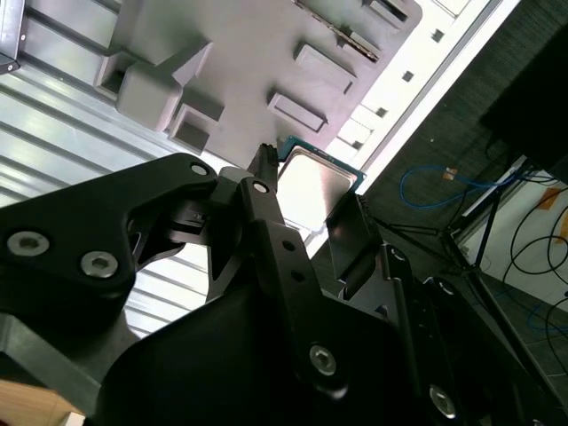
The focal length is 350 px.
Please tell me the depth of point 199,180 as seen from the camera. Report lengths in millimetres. 102 mm
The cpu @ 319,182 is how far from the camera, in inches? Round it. 6 in
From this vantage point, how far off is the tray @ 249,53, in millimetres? 307 mm
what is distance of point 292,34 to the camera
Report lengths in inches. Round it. 12 in
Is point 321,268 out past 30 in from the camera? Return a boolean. true
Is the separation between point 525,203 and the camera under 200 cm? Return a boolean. true
